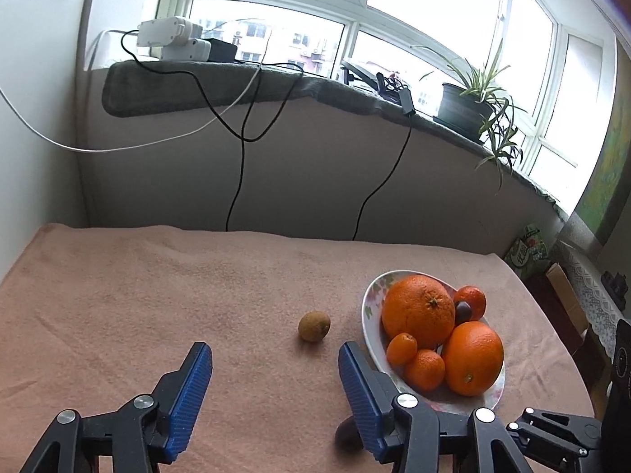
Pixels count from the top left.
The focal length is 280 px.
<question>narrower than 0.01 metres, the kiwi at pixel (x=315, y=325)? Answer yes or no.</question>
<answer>No.</answer>
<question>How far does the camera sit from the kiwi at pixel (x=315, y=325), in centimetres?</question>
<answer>Roughly 22.2 centimetres.</answer>
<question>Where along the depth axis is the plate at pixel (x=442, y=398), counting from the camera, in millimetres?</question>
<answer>Roughly 191 millimetres.</answer>
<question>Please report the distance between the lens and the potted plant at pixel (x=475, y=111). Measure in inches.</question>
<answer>Roughly 16.4 inches.</answer>
